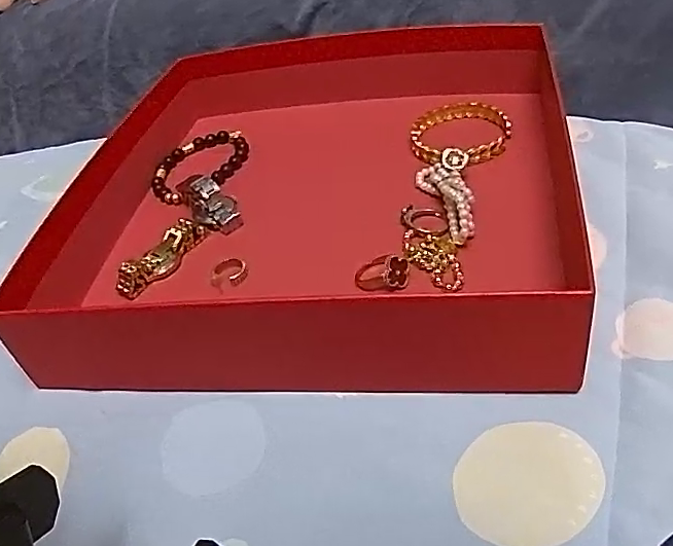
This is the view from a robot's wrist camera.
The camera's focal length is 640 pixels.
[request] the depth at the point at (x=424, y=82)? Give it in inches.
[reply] The point at (x=424, y=82) sits about 15.2in away.
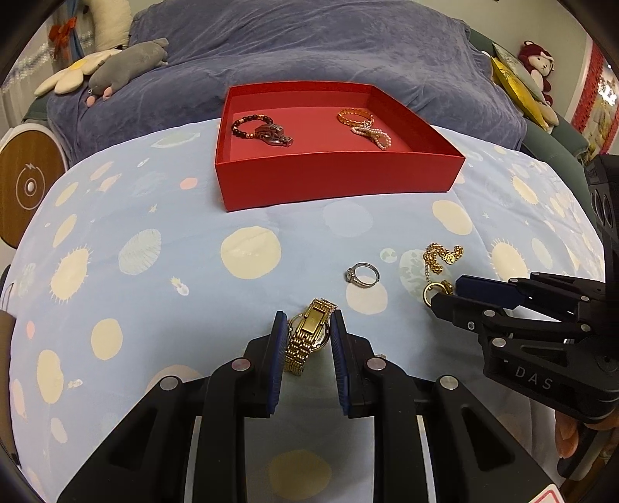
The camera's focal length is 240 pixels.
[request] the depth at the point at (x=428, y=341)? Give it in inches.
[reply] The point at (x=428, y=341) sits about 5.6in away.
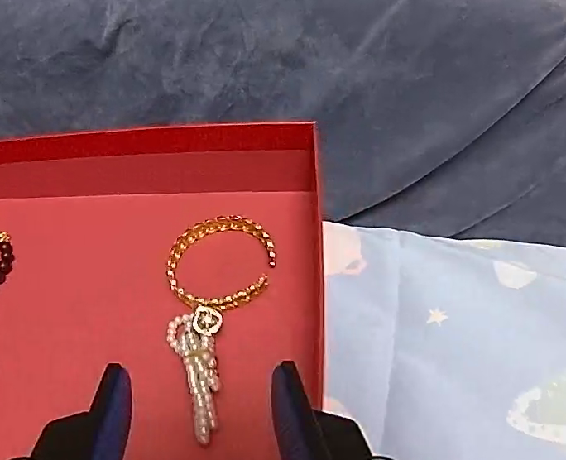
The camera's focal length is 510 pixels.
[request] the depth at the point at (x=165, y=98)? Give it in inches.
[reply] The point at (x=165, y=98) sits about 27.7in away.
